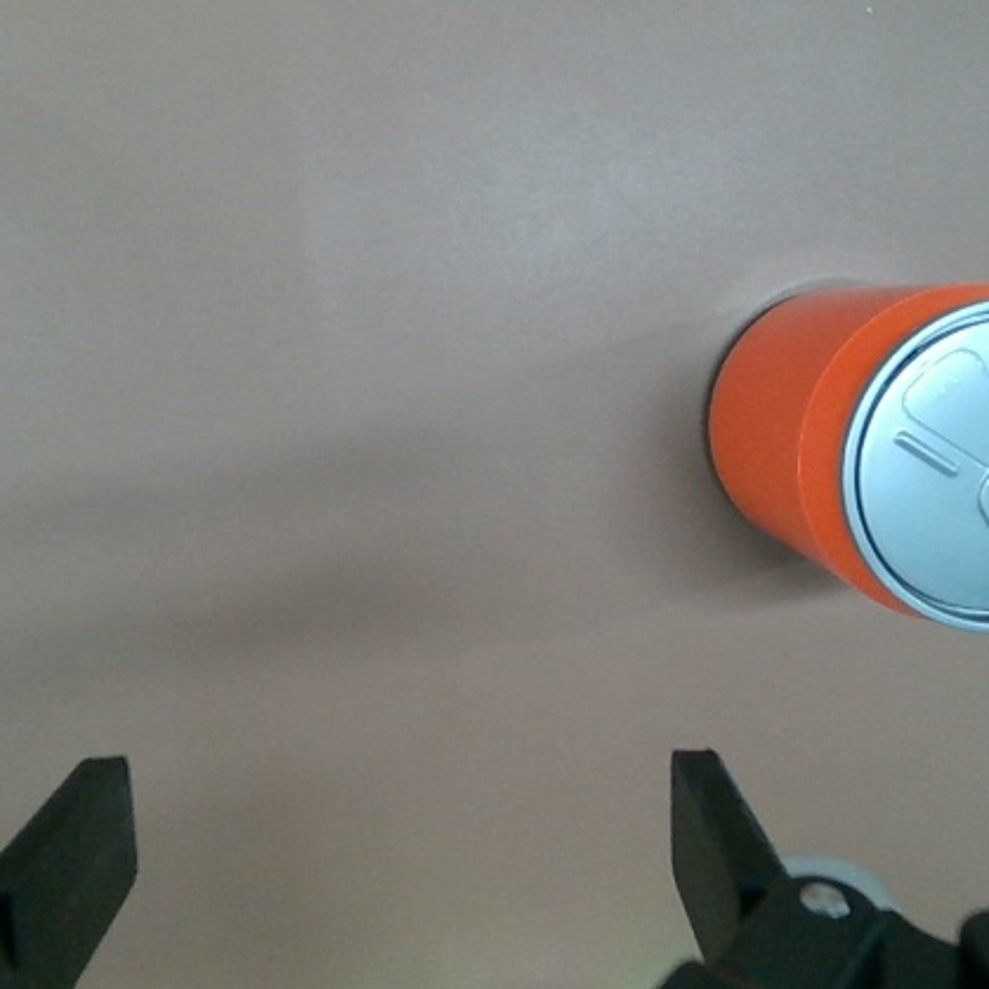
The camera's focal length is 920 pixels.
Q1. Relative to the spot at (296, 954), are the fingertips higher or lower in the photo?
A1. Higher.

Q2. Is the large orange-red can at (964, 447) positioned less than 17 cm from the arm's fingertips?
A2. No.

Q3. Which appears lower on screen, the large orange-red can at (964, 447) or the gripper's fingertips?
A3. The gripper's fingertips.

